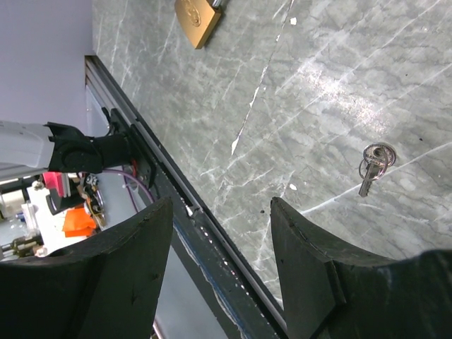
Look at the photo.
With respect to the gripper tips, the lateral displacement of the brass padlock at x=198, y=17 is 3.1 centimeters to the left.
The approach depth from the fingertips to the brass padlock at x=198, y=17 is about 22.6 centimeters.
